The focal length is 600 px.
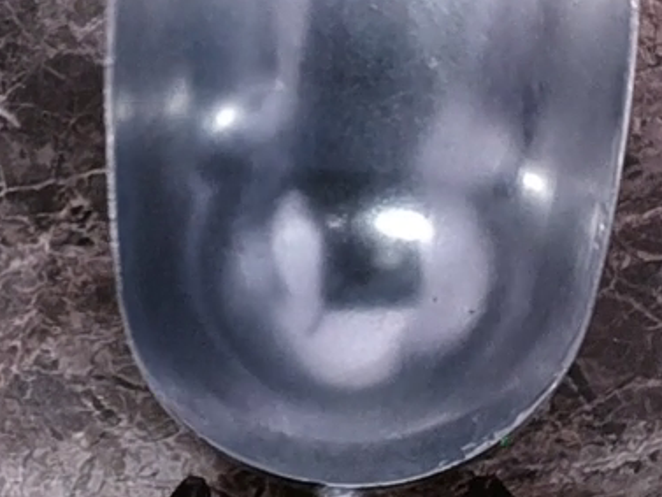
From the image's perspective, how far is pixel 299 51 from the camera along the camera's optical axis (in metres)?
0.09

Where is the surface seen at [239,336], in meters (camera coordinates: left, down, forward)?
(0.014, 0.014, 0.093)

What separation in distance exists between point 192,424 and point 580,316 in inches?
2.75

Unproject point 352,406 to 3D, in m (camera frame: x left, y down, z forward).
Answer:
(-0.003, 0.024, 0.091)

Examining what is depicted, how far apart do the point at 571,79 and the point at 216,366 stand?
7.7cm

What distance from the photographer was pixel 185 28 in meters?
0.10

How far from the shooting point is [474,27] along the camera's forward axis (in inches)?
3.65

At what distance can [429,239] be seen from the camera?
0.09m

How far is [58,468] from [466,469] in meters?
0.08

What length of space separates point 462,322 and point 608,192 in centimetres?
3.9

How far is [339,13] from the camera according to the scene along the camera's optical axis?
0.09 meters

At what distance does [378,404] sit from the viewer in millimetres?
91

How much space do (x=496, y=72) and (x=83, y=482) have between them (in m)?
0.11

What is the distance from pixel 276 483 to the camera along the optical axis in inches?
4.08

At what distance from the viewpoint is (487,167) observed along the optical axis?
9.5 centimetres

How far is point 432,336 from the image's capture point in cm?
9.2

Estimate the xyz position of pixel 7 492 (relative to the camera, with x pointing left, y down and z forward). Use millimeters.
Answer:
(65, 50, 104)

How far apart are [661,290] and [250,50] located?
8.8cm
